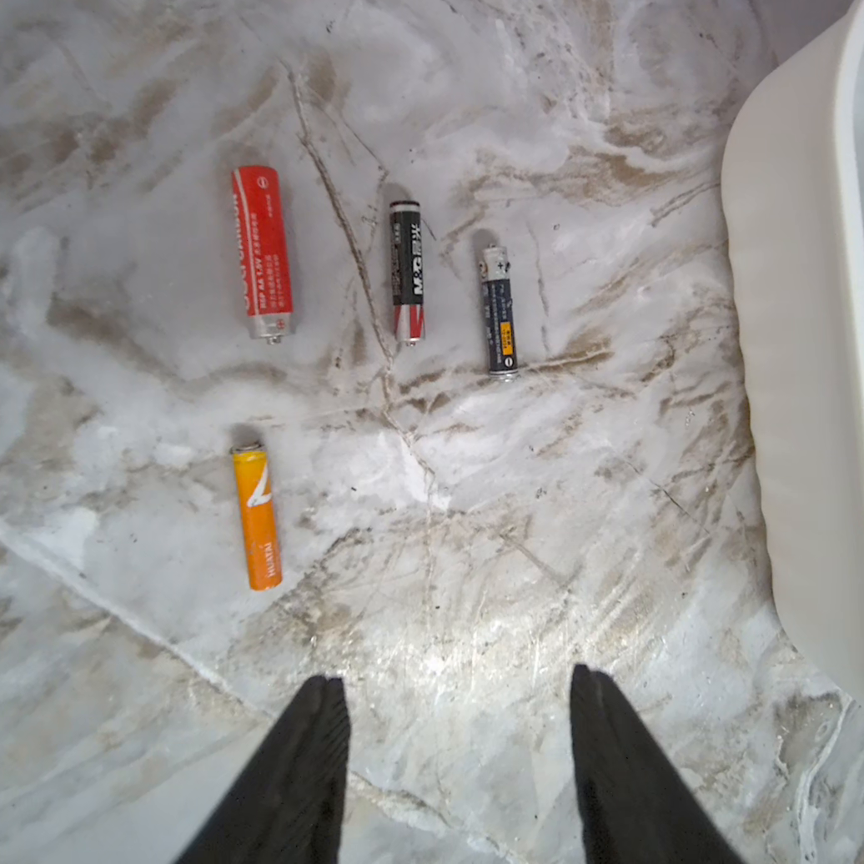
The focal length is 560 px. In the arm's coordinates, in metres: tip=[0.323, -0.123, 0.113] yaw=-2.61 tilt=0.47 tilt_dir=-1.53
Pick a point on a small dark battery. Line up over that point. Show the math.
Small dark battery: pixel (496, 264)
Where the gripper would land: (392, 523)
Error right in the picture ≈ 0.033 m
Error up in the picture ≈ 0.082 m
Picture right, in the arm's axes = (cos(yaw), sin(yaw)) = (cos(-2.61), sin(-2.61)) = (-0.862, -0.507)
Picture up, in the arm's axes = (-sin(yaw), cos(yaw)) = (0.507, -0.862)
Move = error right × picture right + error up × picture up = 0.033 × (-0.862, -0.507) + 0.082 × (0.507, -0.862) = (0.013, -0.087) m
Goal = tip + move = (0.323, -0.123) + (0.013, -0.087) = (0.336, -0.210) m
Length of the move = √(0.013² + (-0.087)²) = 0.088 m
Already lined up (within 0.02 m)? 0.088 ≥ 0.02, so no
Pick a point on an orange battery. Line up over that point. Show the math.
Orange battery: pixel (251, 465)
Where the gripper would land: (392, 523)
Error right in the picture ≈ -0.045 m
Error up in the picture ≈ 0.022 m
Picture right, in the arm's axes = (cos(yaw), sin(yaw)) = (cos(-2.61), sin(-2.61)) = (-0.862, -0.507)
Picture up, in the arm's axes = (-sin(yaw), cos(yaw)) = (0.507, -0.862)
Move = error right × picture right + error up × picture up = -0.045 × (-0.862, -0.507) + 0.022 × (0.507, -0.862) = (0.050, 0.004) m
Goal = tip + move = (0.323, -0.123) + (0.050, 0.004) = (0.373, -0.119) m
Length of the move = √(0.050² + 0.004²) = 0.050 m
Already lined up (within 0.02 m)? 0.050 ≥ 0.02, so no
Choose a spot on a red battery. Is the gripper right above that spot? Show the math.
Red battery: pixel (257, 194)
Where the gripper would land: (392, 523)
Error right in the picture ≈ -0.042 m
Error up in the picture ≈ 0.099 m
Picture right, in the arm's axes = (cos(yaw), sin(yaw)) = (cos(-2.61), sin(-2.61)) = (-0.862, -0.507)
Picture up, in the arm's axes = (-sin(yaw), cos(yaw)) = (0.507, -0.862)
Move = error right × picture right + error up × picture up = -0.042 × (-0.862, -0.507) + 0.099 × (0.507, -0.862) = (0.086, -0.064) m
Goal = tip + move = (0.323, -0.123) + (0.086, -0.064) = (0.409, -0.187) m
Length of the move = √(0.086² + (-0.064)²) = 0.107 m
Lined up (within 0.02 m)? 0.107 ≥ 0.02, so no
